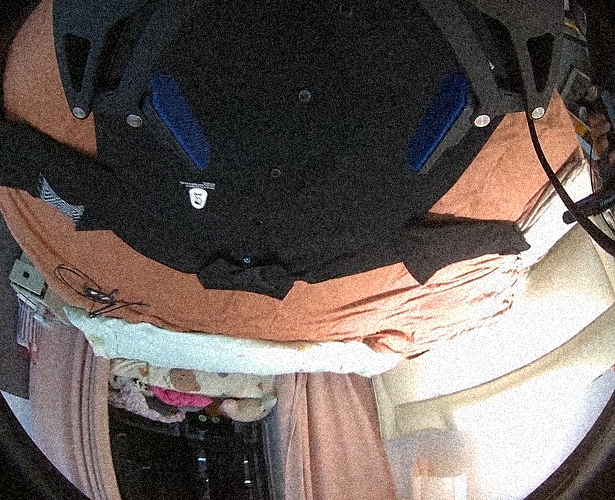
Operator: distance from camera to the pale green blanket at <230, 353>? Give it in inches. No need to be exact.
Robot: 43 in
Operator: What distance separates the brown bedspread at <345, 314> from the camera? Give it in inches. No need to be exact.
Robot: 34 in
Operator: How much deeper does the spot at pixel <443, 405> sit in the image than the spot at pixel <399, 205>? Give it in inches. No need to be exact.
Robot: 24 in
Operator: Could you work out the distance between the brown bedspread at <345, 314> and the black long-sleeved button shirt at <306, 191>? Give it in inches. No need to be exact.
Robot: 24 in
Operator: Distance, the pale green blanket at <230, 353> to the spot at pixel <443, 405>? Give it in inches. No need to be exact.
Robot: 50 in
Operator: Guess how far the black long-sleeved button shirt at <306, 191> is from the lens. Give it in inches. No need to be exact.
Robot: 15 in
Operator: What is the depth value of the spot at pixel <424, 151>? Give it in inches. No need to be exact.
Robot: 4 in
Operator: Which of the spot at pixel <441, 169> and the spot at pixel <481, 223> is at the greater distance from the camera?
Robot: the spot at pixel <481, 223>
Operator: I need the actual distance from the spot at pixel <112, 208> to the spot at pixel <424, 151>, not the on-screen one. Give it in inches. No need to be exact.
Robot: 19 in
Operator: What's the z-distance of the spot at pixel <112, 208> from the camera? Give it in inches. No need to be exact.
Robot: 14 in
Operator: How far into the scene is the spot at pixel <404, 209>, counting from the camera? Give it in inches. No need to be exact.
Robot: 17 in
